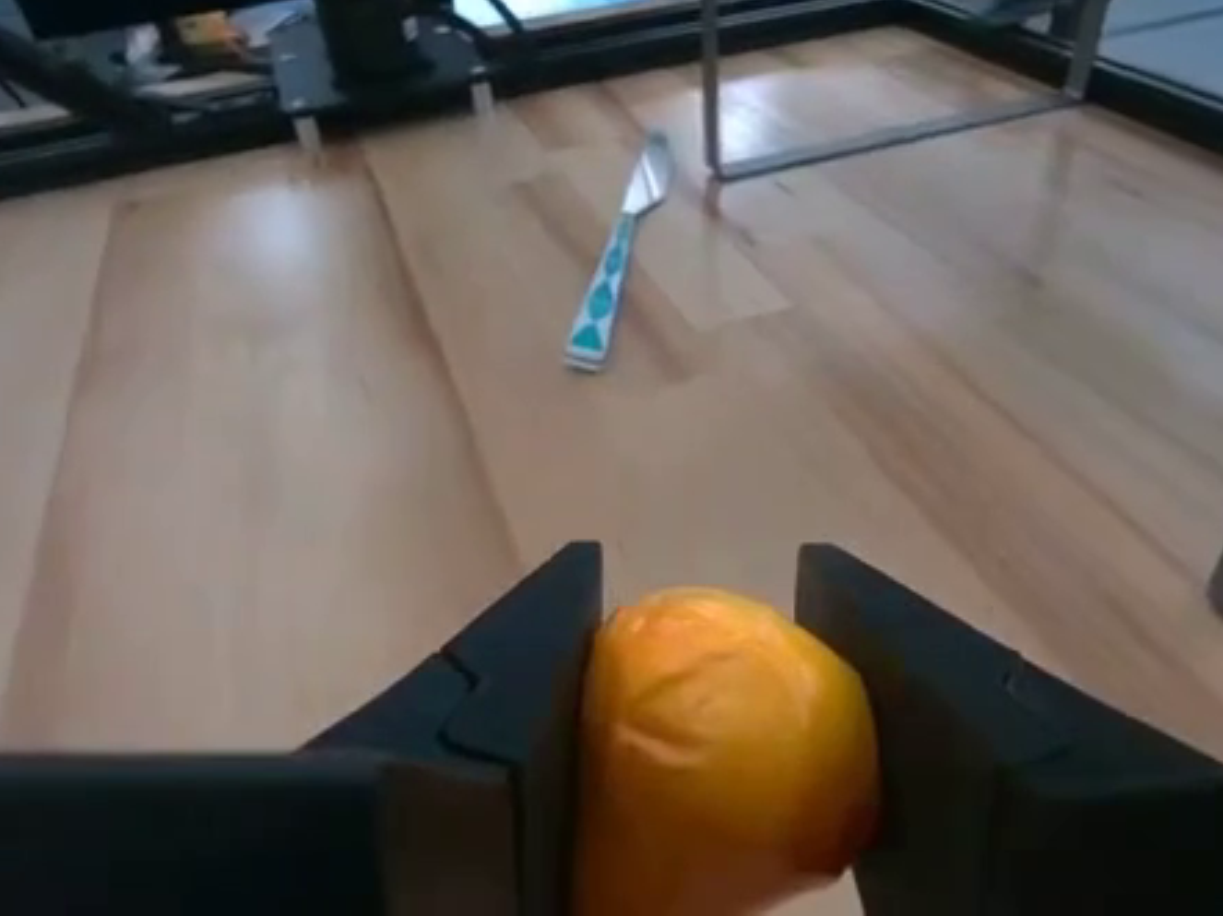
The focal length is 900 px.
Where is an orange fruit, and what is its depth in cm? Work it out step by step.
Pixel: (720, 723)
Edges: (582, 751), (875, 751)
Apparent span = 875 - 582 = 293 px
Real span ≈ 2.6 cm
Distance from the camera = focal length × real span / apparent span = 900 × 2.6 / 293 = 8.0 cm
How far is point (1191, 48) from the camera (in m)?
2.99
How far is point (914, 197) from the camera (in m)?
0.42
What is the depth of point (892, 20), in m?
0.64
